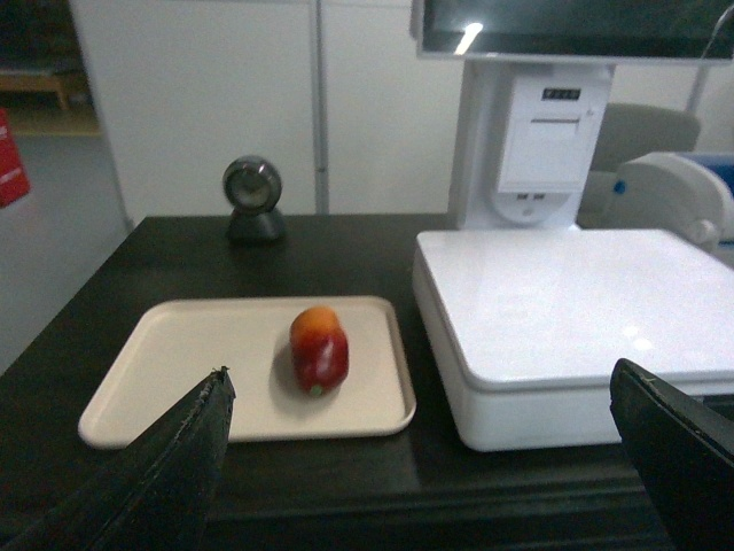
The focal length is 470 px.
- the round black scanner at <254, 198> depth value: 73.5 cm
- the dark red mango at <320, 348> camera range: 43.9 cm
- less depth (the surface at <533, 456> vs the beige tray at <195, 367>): The surface at <533, 456>
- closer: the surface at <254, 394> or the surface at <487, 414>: The surface at <487, 414>
